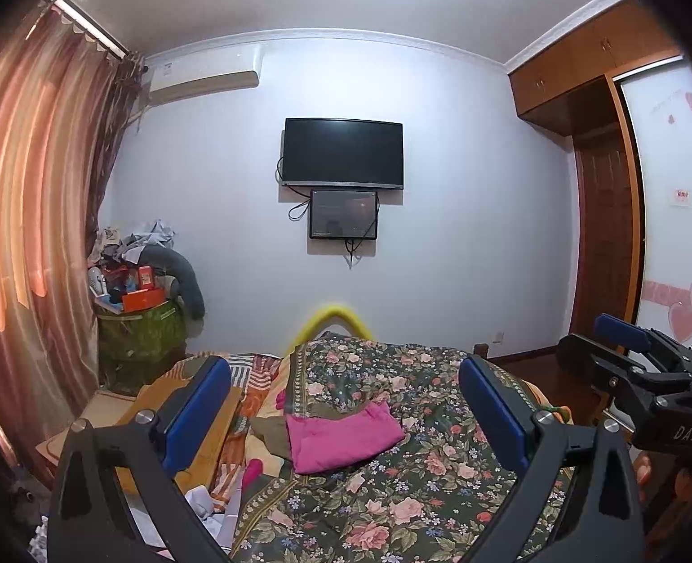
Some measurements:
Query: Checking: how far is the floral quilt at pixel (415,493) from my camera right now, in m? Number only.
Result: 0.35
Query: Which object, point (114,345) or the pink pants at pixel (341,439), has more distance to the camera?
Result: point (114,345)
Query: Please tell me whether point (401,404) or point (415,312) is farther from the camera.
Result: point (415,312)
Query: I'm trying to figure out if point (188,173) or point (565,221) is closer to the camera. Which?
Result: point (188,173)
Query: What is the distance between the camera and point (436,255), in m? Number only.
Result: 1.73
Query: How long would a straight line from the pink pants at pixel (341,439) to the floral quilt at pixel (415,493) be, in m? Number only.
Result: 0.23
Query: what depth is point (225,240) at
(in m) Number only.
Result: 1.58
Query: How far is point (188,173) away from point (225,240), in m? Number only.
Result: 0.54
